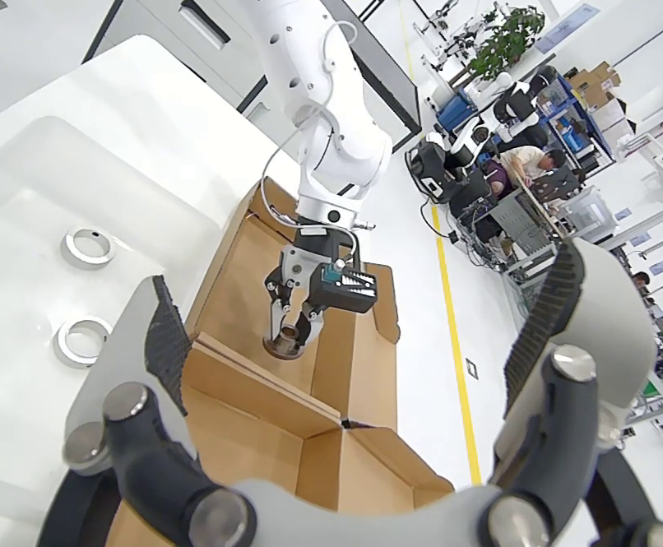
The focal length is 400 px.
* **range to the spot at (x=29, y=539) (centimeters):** 30.9
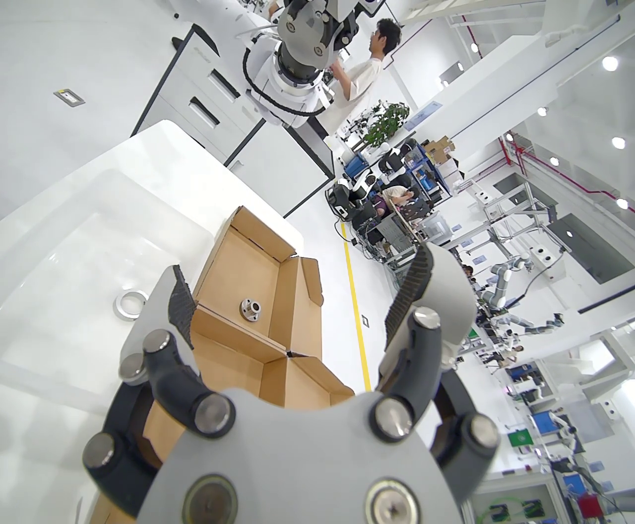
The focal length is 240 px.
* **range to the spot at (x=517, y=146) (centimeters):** 597.4
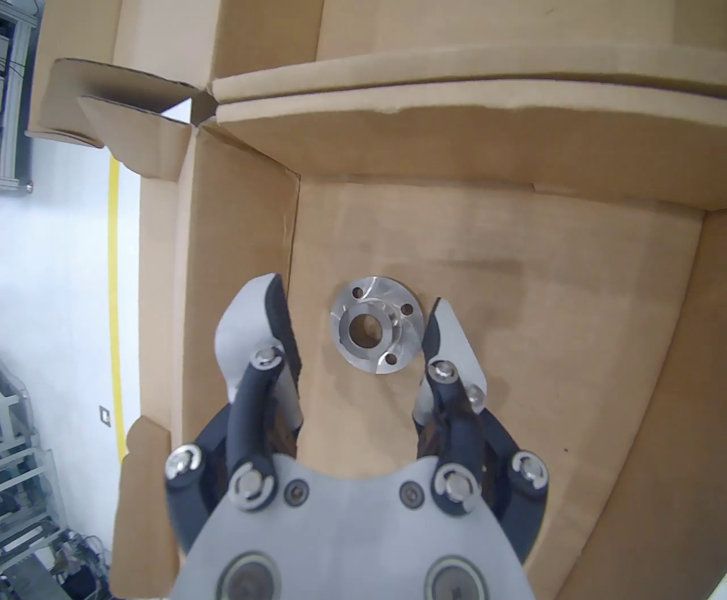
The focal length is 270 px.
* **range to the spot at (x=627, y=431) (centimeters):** 11.7
